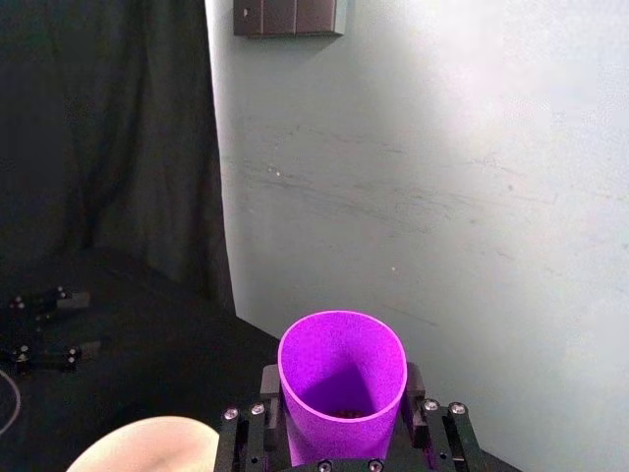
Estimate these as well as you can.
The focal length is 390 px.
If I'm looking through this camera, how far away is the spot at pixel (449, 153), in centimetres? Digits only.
66.7
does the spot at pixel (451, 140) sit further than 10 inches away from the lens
Yes
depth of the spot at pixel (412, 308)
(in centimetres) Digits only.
78.9
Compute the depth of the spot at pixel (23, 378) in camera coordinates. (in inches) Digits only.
19.7
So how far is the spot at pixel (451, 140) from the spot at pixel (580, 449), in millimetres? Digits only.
580
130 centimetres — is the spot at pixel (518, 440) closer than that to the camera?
Yes
